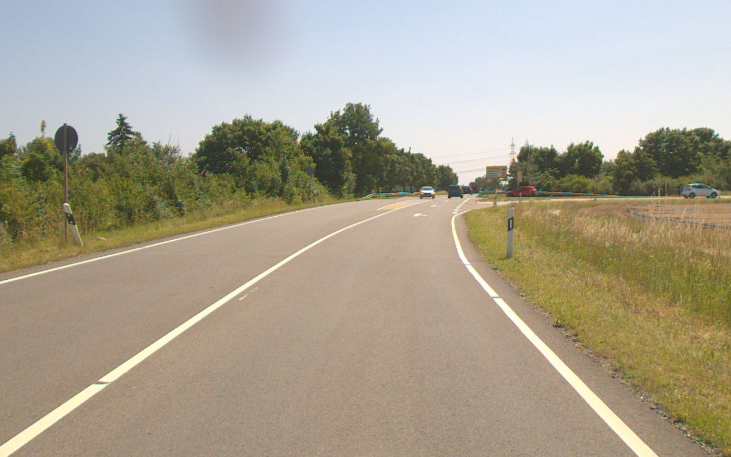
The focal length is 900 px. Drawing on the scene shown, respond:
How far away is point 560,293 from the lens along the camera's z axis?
13.3m

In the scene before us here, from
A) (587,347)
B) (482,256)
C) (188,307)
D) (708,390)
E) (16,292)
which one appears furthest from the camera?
(482,256)

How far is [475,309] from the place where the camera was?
446 inches

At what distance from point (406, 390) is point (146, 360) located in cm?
246

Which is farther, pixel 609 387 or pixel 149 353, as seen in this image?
pixel 149 353

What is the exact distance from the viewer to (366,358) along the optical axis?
320 inches

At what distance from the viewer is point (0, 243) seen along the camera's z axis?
20.4m

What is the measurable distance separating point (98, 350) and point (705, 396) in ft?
17.2

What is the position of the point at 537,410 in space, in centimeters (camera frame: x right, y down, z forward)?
(119, 120, 625)

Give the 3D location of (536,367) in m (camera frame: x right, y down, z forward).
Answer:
(1.47, 1.14, 7.72)

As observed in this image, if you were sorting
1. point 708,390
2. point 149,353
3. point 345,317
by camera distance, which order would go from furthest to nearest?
1. point 345,317
2. point 149,353
3. point 708,390

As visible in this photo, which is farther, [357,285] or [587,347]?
[357,285]

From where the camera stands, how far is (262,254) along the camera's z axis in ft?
64.8

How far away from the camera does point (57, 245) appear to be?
22486mm

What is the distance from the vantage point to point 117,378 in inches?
284

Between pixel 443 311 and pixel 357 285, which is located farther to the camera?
pixel 357 285

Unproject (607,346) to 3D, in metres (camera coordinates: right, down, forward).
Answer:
(2.37, 1.10, 8.80)

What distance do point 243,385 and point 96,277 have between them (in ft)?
27.7

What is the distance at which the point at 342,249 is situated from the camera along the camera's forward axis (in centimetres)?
2189

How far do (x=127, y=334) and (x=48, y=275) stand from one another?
20.9 feet

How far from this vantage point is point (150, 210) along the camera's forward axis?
3669 centimetres

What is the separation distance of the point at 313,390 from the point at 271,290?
20.4 feet

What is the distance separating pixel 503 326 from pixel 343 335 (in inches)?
75.3
